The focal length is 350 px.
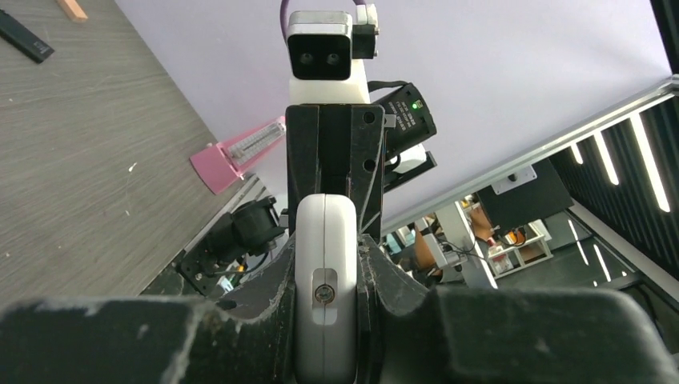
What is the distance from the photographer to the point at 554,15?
2.294 ft

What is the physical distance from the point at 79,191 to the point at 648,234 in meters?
4.846

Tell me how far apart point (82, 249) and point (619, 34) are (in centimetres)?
101.4

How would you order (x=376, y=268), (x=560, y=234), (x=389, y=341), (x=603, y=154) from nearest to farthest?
(x=389, y=341) → (x=376, y=268) → (x=603, y=154) → (x=560, y=234)

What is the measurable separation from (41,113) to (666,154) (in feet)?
13.569

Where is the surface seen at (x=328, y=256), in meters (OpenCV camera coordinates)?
(-0.003, 0.017, 0.095)

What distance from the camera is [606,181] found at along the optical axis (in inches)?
151.39

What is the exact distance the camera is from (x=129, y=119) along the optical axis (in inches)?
23.57

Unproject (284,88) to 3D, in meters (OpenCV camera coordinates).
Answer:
(-0.127, -0.243, 0.802)

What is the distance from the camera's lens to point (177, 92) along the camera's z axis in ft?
2.524

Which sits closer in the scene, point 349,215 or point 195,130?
point 349,215

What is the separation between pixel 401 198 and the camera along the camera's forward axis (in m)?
0.882

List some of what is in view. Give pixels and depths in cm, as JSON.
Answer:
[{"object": "remote", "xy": [324, 240], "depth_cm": 9.7}]

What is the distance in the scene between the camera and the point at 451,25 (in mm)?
723

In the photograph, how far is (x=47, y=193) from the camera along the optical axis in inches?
16.48

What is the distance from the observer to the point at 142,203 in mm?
541

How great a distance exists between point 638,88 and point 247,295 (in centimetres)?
96.8

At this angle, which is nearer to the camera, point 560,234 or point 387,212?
point 387,212
